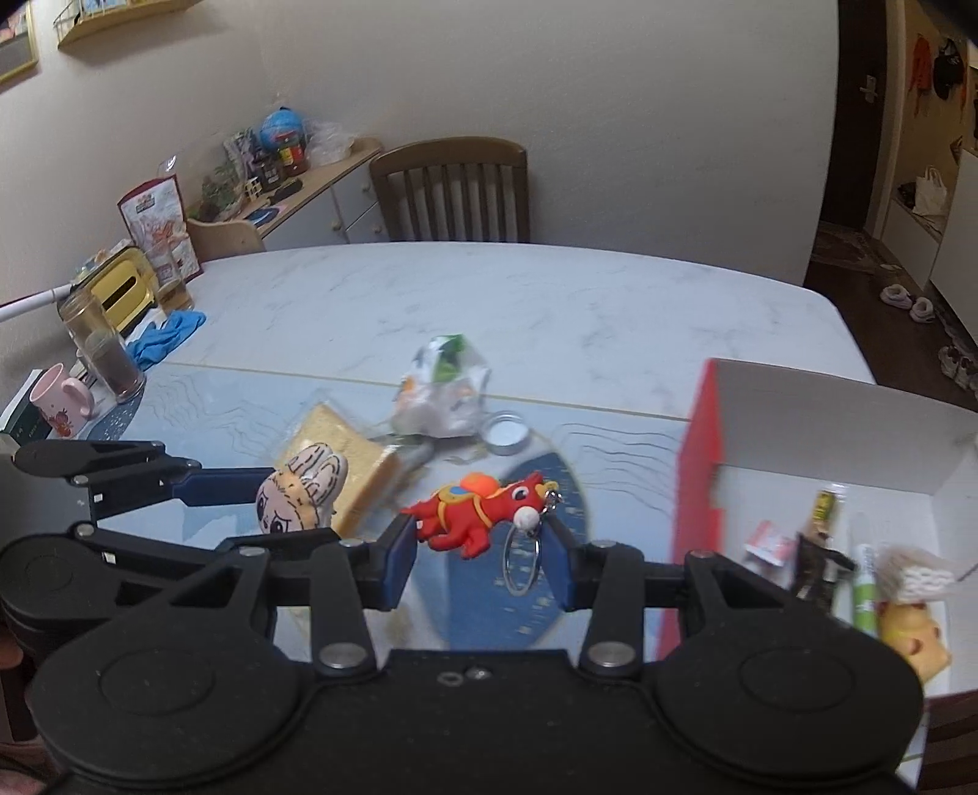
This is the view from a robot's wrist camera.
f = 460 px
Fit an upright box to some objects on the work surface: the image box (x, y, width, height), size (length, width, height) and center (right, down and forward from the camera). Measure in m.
1. crumpled plastic bag: [391, 335, 99, 103]; [0.111, 0.062, 0.066]; [-0.034, -0.010, 0.391] m

